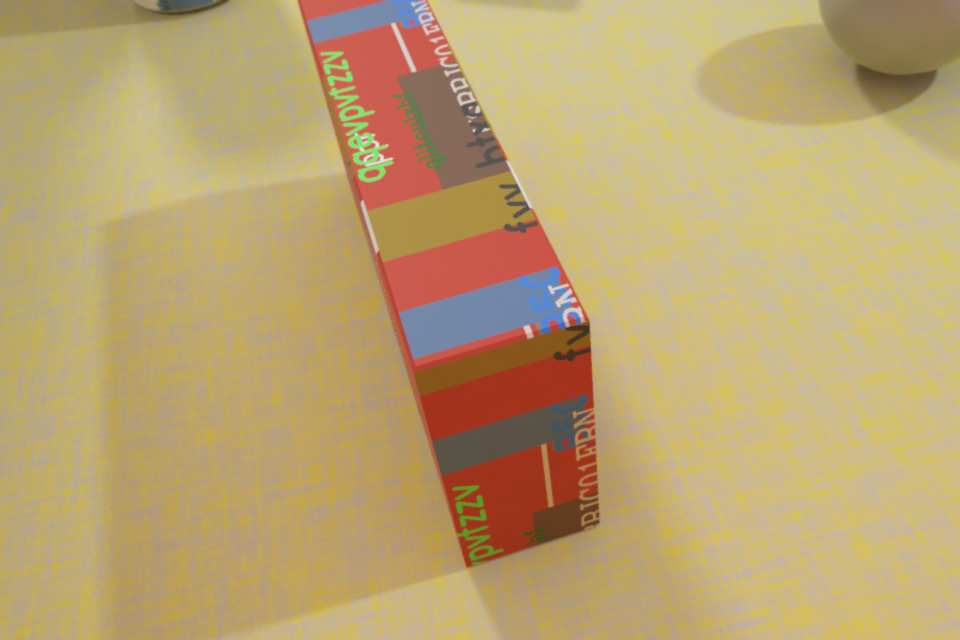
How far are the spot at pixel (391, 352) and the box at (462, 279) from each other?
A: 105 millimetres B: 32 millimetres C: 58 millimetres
A
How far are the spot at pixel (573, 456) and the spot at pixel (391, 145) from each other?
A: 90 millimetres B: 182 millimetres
A
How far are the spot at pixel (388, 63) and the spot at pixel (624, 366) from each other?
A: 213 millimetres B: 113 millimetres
B
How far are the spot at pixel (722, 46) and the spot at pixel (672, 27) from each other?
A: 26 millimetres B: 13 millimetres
A
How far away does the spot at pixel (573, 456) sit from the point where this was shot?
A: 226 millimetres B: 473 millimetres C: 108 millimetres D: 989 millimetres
A
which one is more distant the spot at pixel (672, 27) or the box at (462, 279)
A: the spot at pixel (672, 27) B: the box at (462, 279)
A
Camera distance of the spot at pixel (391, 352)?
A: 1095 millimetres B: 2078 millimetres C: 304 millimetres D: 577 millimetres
C
